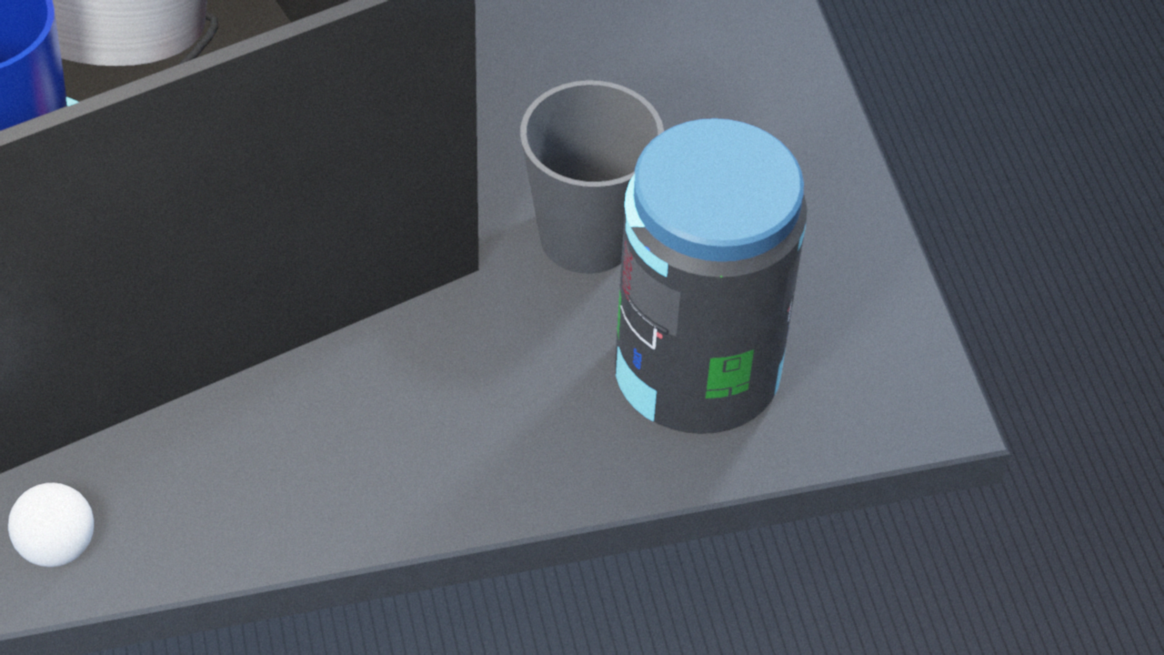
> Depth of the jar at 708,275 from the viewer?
103.6 cm
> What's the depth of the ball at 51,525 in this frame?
105.6 cm
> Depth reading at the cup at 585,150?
120.8 cm
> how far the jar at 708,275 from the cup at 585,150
19.4 cm
